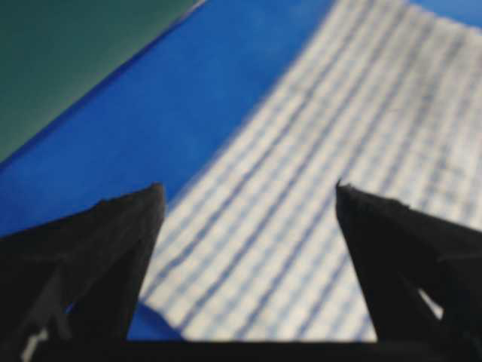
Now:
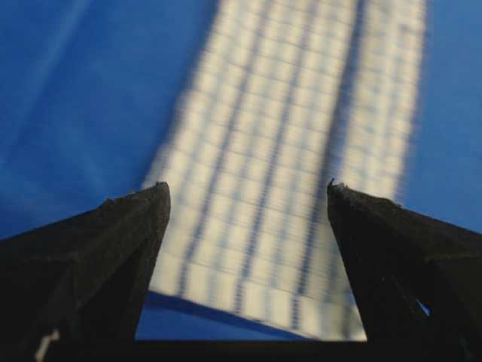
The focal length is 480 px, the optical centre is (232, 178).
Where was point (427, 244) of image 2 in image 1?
on the gripper
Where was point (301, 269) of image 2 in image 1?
out of view
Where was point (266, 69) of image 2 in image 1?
hidden
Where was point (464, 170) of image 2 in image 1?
out of view
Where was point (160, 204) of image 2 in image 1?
on the gripper
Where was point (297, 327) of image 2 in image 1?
out of view
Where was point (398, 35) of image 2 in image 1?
out of view
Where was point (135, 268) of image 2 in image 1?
on the gripper
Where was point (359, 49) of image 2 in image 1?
out of view
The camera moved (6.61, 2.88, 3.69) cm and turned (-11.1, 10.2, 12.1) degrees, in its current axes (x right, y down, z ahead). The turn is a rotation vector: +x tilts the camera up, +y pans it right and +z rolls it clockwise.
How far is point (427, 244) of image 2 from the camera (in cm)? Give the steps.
Match in image 1: it moves with the camera, so can't triangulate
Estimated depth: about 9.3 cm
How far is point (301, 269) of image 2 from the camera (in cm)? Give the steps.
Match in image 1: out of view, so can't triangulate
Estimated depth: about 23.9 cm
